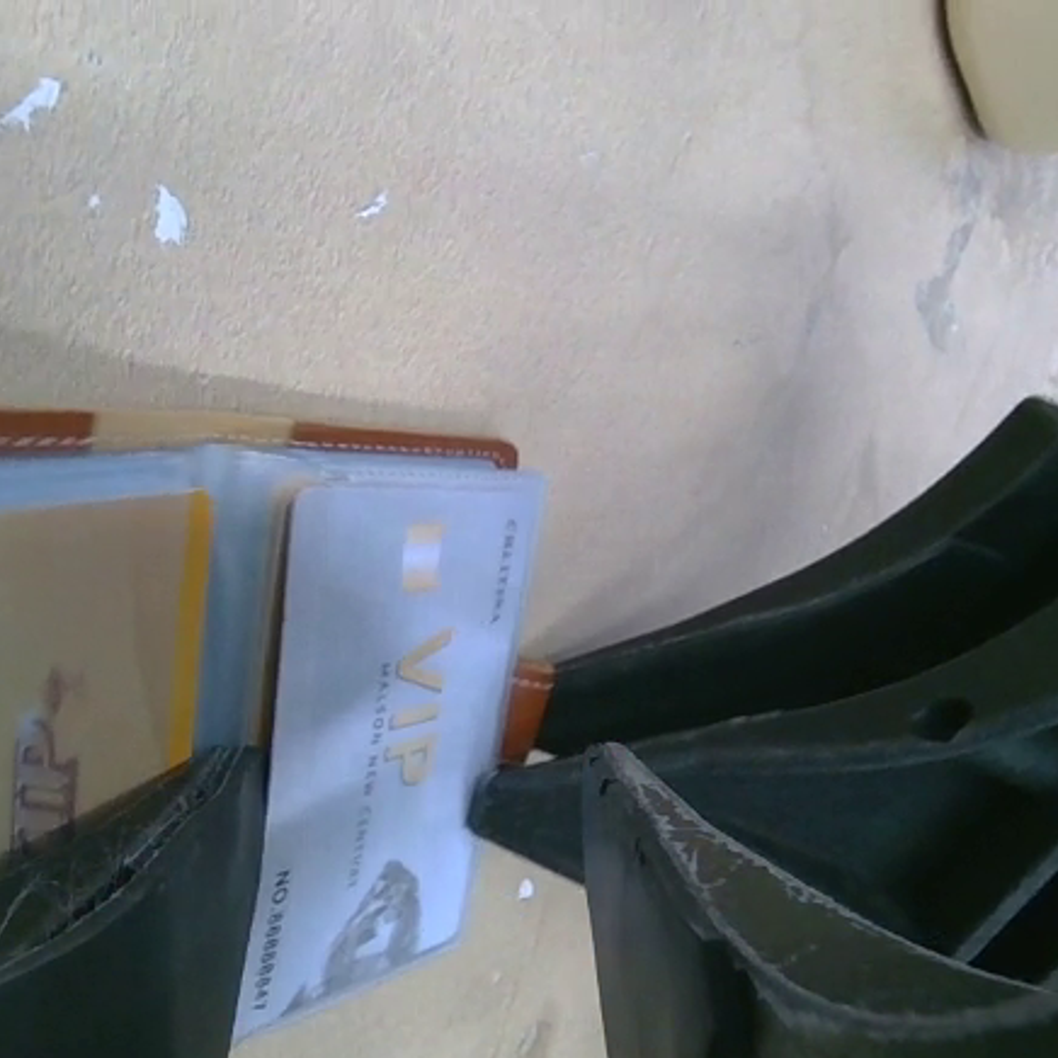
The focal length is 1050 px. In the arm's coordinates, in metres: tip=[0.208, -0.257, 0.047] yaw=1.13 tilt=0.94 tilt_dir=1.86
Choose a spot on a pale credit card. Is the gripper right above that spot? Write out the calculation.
Pale credit card: pixel (406, 552)
Spot straight below the gripper: (341, 733)
Offset right in the picture ≈ 0.013 m
Offset up in the picture ≈ 0.026 m
Picture right, in the arm's axes = (cos(yaw), sin(yaw)) = (cos(1.13), sin(1.13)) = (0.427, 0.904)
Picture up, in the arm's axes = (-sin(yaw), cos(yaw)) = (-0.904, 0.427)
Move = offset right × picture right + offset up × picture up = 0.013 × (0.427, 0.904) + 0.026 × (-0.904, 0.427) = (-0.018, 0.023) m
Goal = tip + move = (0.208, -0.257) + (-0.018, 0.023) = (0.190, -0.234) m
Length of the move = √((-0.018)² + 0.023²) = 0.029 m
Lined up (within 0.02 m)? 0.029 ≥ 0.02, so no
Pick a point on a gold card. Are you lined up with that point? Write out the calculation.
Gold card: pixel (13, 619)
Spot straight below the gripper: (341, 733)
Offset right in the picture ≈ -0.048 m
Offset up in the picture ≈ 0.028 m
Picture right, in the arm's axes = (cos(yaw), sin(yaw)) = (cos(1.13), sin(1.13)) = (0.427, 0.904)
Picture up, in the arm's axes = (-sin(yaw), cos(yaw)) = (-0.904, 0.427)
Move = offset right × picture right + offset up × picture up = -0.048 × (0.427, 0.904) + 0.028 × (-0.904, 0.427) = (-0.046, -0.031) m
Goal = tip + move = (0.208, -0.257) + (-0.046, -0.031) = (0.162, -0.288) m
Length of the move = √((-0.046)² + (-0.031)²) = 0.055 m
Lined up (within 0.02 m)? 0.055 ≥ 0.02, so no
